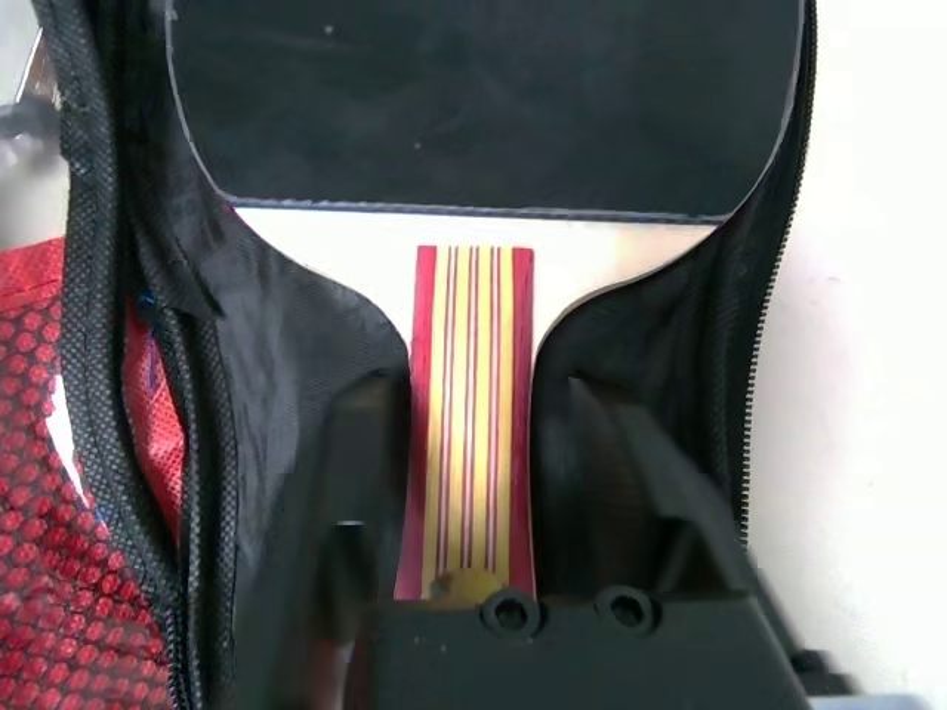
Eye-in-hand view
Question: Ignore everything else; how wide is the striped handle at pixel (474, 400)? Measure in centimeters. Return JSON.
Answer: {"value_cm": 2.2}

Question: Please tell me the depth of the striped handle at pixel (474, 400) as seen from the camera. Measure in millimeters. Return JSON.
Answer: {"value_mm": 117}

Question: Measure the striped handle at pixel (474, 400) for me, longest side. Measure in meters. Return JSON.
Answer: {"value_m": 0.067}

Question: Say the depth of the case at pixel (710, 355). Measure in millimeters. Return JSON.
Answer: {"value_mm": 128}

